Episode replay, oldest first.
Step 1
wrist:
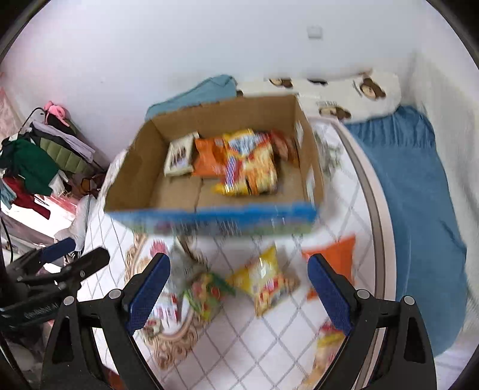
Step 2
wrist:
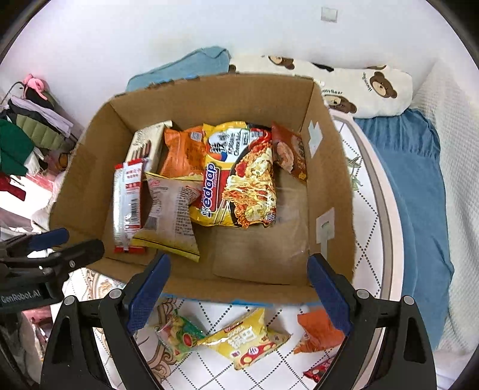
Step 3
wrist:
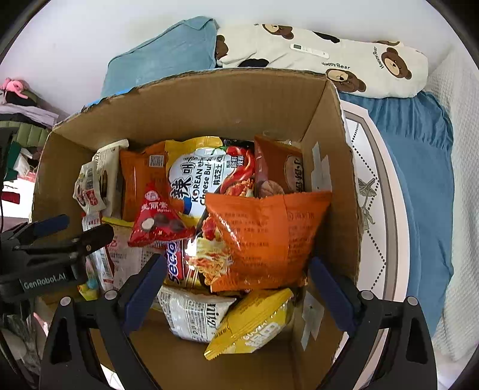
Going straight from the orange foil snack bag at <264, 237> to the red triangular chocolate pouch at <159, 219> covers 8 centimetres.
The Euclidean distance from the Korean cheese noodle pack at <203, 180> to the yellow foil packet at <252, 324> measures 13 centimetres.
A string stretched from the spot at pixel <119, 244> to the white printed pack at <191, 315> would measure 10 centimetres.
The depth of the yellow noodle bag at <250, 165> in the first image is 32 centimetres.
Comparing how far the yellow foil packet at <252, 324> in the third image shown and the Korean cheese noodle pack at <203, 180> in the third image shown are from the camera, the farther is the Korean cheese noodle pack.
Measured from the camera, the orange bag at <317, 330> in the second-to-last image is 16 centimetres away.
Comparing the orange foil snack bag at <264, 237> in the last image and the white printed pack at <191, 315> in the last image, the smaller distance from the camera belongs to the orange foil snack bag.
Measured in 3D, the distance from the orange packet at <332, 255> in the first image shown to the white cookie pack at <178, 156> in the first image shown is 35 centimetres.
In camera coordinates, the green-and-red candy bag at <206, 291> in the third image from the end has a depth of 28 centimetres.
